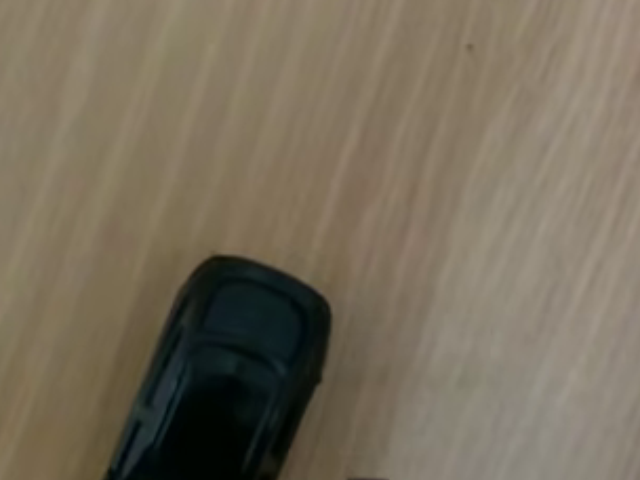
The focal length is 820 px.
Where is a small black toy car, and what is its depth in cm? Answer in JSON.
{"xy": [236, 363], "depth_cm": 13.7}
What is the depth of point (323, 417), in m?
0.156
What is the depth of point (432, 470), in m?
0.157
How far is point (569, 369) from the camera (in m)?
0.157
